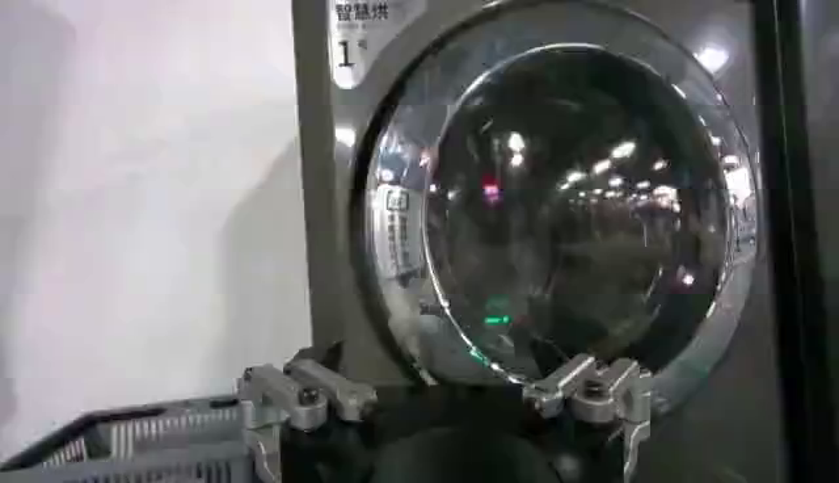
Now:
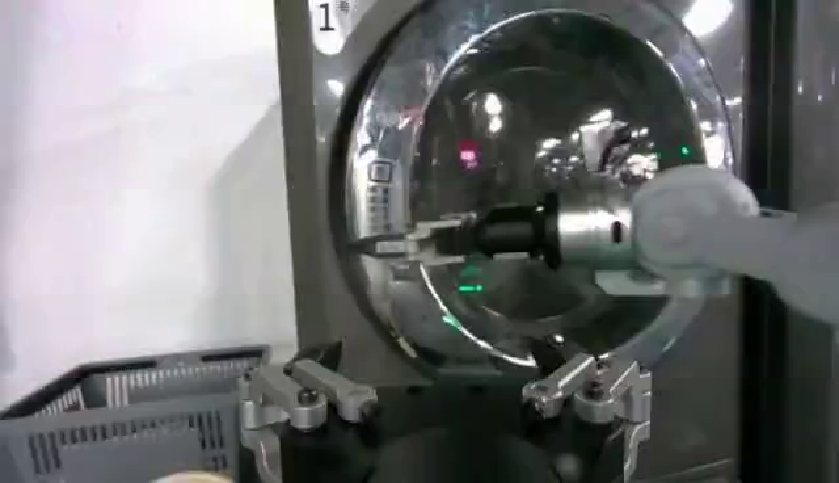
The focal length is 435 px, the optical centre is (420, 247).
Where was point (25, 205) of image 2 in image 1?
[45, 251]
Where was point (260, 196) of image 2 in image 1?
[274, 240]
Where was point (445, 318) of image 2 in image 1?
[471, 351]
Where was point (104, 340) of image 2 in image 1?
[111, 388]
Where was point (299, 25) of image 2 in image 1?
[318, 64]
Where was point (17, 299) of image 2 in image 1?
[28, 346]
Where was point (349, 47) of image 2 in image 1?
[367, 82]
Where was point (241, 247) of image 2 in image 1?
[254, 291]
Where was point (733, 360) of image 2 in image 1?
[775, 401]
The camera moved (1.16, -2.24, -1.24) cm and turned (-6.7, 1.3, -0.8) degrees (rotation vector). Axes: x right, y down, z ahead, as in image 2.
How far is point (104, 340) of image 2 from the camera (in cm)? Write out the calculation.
In image 1: (111, 388)
Lens distortion: small
With the camera's turn undone = (111, 388) rotated by (6.7, -1.3, 0.8) degrees = (104, 331)
Shift in y = 331 - 340 = -9 px, too small to triangulate
Depth: about 111.4 cm
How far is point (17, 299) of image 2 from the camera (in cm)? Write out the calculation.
In image 1: (28, 346)
Lens distortion: small
With the camera's turn undone = (28, 346) rotated by (6.7, -1.3, 0.8) degrees = (16, 290)
Shift in y = 290 - 299 = -9 px, too small to triangulate
Depth: about 107.9 cm
